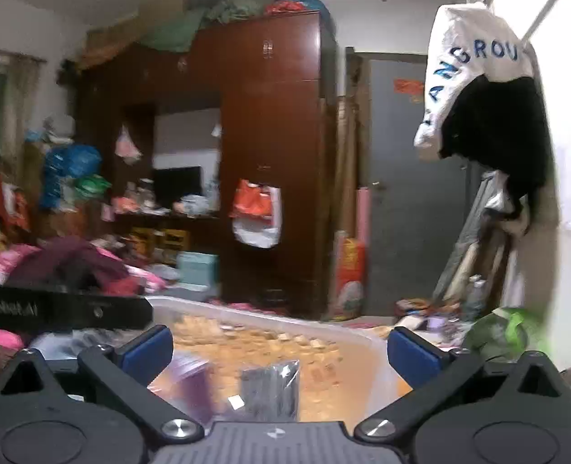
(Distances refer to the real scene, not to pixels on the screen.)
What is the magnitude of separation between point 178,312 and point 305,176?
6.578 feet

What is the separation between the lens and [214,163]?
10.020 feet

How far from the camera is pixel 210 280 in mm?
2493

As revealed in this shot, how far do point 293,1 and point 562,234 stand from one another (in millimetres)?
2436

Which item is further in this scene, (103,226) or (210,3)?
(103,226)

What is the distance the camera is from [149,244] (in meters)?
2.665

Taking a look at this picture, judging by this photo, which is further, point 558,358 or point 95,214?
point 95,214

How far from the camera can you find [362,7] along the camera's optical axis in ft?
8.115

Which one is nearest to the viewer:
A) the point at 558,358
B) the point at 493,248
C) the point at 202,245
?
the point at 558,358

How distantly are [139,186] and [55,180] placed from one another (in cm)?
87.8

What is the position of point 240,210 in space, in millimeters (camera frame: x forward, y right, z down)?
(2388, -316, -154)

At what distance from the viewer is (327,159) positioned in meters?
2.371

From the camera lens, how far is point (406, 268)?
2427mm

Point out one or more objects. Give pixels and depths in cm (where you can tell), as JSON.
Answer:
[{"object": "brown wardrobe", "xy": [276, 150], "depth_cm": 234.0}, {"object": "blurred purple packet", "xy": [190, 379]}, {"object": "black wrapped pack", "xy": [270, 388]}]

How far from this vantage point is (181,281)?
2515 mm

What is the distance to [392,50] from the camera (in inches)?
96.20

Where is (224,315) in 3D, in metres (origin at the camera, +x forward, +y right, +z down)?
(0.346, -0.065, 0.087)

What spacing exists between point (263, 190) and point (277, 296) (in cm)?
76.8
